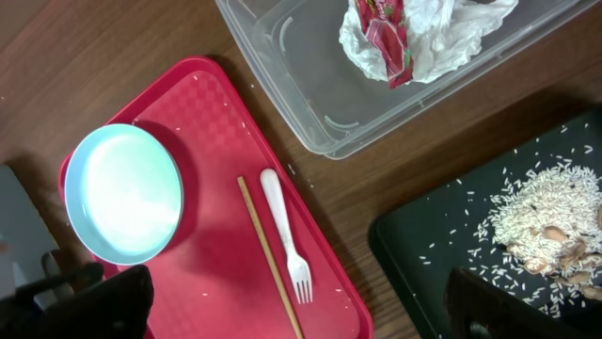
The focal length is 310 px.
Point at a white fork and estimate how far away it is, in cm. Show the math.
Location: (297, 265)
Edge pixels: (267, 168), (308, 301)
Size in the image = √((308 − 267)² + (301 − 168)²) = 139 px
Physical size ≈ 16.5 cm
Depth = focal length × physical size / size in the image = 310 × 16.5 / 139 = 36.8 cm
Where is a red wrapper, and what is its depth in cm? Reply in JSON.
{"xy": [388, 24], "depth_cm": 29.1}
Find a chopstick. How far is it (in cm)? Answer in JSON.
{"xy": [241, 179], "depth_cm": 37.3}
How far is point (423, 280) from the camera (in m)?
0.332
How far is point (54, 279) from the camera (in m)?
0.286
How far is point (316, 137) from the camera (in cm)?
35.2
